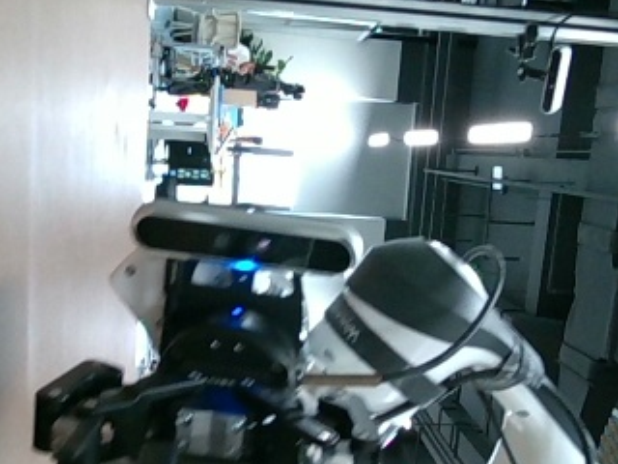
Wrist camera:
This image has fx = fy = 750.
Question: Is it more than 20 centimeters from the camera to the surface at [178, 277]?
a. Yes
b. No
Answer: a

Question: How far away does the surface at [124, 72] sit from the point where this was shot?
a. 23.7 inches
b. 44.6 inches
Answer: b

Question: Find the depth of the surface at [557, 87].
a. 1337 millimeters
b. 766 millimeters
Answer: a

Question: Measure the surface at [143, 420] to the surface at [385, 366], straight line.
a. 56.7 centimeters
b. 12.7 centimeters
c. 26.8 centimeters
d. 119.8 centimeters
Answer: c

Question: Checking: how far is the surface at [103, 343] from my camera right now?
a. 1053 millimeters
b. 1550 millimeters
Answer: a

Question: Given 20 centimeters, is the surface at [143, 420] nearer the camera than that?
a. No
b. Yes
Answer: a

